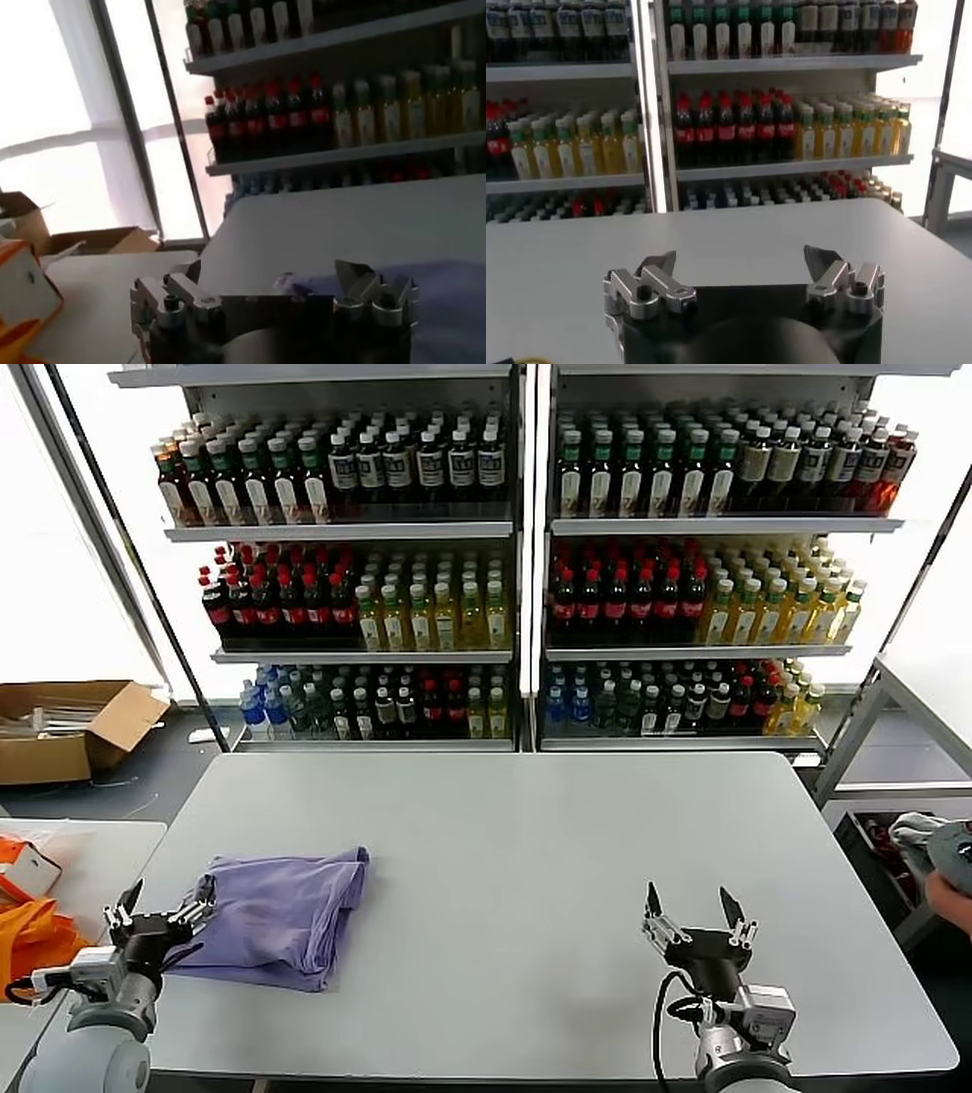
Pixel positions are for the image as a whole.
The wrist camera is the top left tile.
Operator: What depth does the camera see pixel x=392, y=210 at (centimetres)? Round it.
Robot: 45 centimetres
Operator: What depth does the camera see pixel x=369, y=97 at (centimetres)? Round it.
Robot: 102 centimetres
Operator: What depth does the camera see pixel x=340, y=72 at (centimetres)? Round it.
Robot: 130 centimetres
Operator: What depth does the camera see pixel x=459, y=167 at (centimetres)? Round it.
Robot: 109 centimetres
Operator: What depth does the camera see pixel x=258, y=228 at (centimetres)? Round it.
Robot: 49 centimetres
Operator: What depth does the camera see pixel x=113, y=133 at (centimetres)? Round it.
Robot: 199 centimetres
